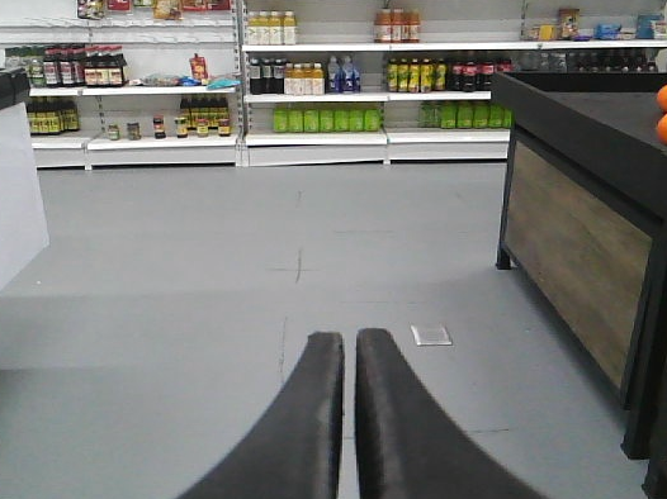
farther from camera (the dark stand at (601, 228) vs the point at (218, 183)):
the point at (218, 183)
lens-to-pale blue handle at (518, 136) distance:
not visible
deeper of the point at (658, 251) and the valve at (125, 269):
no valve visible
